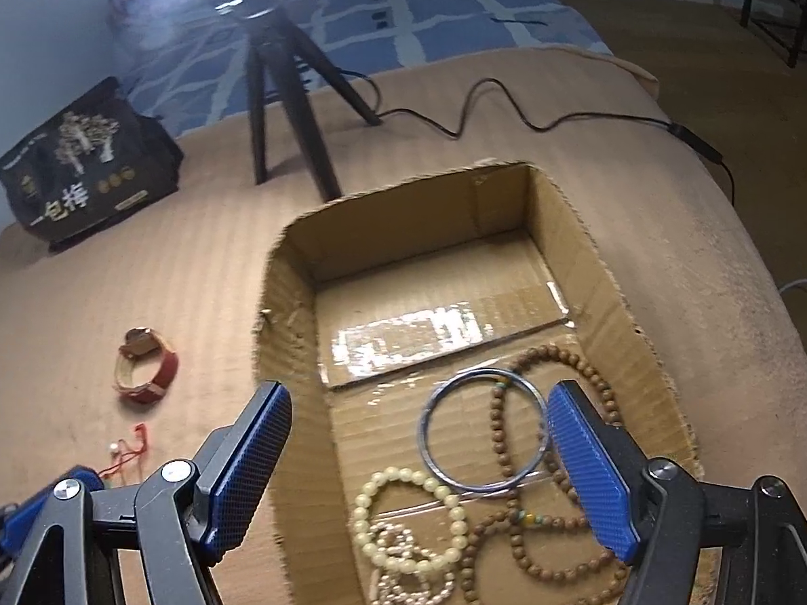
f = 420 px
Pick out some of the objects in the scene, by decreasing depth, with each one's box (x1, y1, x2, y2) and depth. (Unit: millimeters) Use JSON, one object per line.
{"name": "red strap wristwatch", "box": [114, 328, 179, 405], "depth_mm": 273}
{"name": "pearl bracelet", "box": [351, 467, 468, 577], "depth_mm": 180}

